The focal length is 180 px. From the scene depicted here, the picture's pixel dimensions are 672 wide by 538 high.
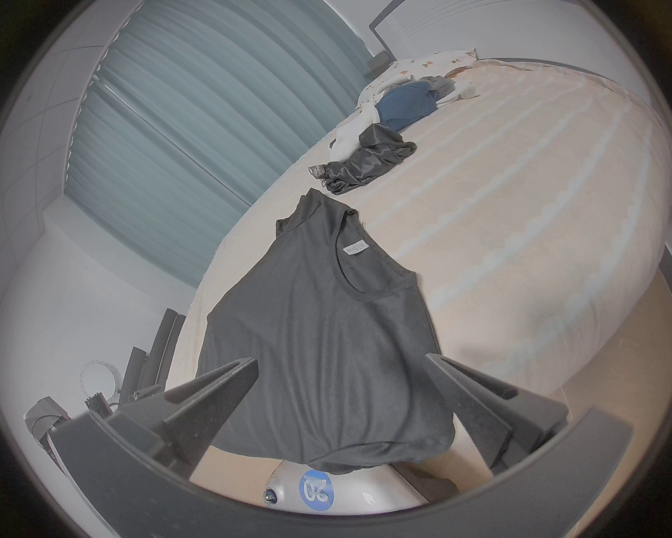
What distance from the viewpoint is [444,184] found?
0.695 ft

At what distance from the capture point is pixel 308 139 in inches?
52.68

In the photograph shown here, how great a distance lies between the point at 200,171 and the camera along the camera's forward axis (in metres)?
1.308

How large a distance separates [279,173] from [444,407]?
1.801 meters

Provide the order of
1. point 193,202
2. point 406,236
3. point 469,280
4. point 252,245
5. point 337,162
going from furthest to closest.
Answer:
point 193,202 → point 252,245 → point 337,162 → point 406,236 → point 469,280

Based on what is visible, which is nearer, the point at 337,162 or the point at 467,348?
the point at 467,348

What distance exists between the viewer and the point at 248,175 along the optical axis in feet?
4.760

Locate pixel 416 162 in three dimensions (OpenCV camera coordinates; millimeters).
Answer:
(144, -188, 278)

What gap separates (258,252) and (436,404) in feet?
1.833

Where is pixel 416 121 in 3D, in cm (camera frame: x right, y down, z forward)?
(21.1, -38.3, 36.7)

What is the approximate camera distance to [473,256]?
0.145 metres

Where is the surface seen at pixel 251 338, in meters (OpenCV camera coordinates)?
(-0.157, 0.130, 0.309)

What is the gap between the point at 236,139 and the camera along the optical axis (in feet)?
3.976

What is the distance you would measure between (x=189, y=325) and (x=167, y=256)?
5.914ft

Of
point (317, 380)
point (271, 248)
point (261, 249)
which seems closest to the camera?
point (317, 380)

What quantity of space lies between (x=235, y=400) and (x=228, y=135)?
71.84 inches

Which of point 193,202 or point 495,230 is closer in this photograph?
point 495,230

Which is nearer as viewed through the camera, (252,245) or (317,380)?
(317,380)

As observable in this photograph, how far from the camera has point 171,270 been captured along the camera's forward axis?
6.380 ft

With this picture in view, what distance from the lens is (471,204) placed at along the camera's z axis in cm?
17.1

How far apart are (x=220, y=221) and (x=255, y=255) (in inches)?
61.70

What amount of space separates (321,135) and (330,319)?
64.61 inches

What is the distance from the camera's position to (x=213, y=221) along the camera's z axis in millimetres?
1677
